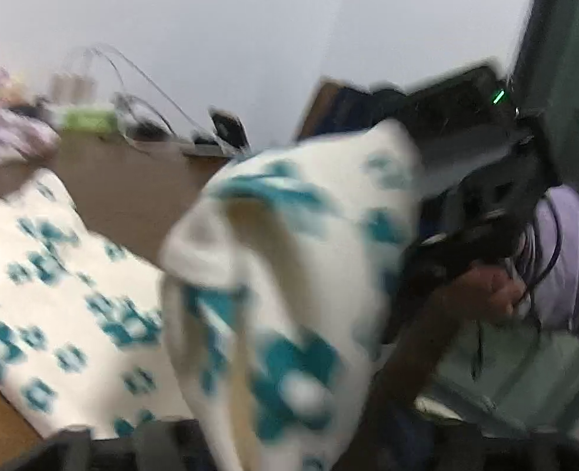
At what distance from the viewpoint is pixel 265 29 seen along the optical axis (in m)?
1.079

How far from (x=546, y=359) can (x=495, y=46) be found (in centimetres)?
95.0

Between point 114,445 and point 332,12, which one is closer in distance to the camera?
point 114,445

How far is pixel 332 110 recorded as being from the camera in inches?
40.63

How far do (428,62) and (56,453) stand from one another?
126.3 centimetres

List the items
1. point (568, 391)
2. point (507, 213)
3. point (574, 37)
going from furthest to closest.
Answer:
point (568, 391), point (574, 37), point (507, 213)

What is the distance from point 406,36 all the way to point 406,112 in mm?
1050

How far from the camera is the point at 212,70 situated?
3.321 feet

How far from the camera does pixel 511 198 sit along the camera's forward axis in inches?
6.71

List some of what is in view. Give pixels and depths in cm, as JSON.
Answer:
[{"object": "phone", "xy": [230, 128], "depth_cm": 68.6}]

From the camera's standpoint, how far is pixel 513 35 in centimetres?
100.2

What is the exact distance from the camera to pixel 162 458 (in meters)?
0.078

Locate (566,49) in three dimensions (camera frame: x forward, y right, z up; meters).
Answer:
(0.962, 0.746, 0.549)

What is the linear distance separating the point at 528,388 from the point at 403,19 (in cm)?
120.3

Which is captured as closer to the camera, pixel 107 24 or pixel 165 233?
pixel 165 233

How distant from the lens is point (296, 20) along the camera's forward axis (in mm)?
1150

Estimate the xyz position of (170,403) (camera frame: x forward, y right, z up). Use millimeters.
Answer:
(191, -57, -78)

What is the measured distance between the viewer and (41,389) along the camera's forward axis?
16.9 cm
